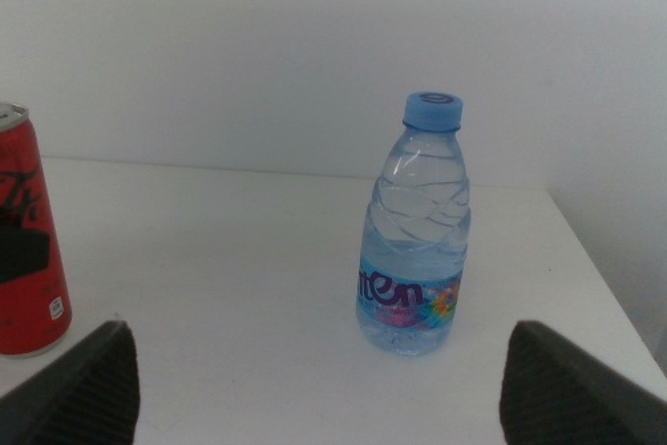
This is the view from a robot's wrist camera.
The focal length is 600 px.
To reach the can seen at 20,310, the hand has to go left.
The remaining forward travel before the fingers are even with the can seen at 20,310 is 0.21 meters.
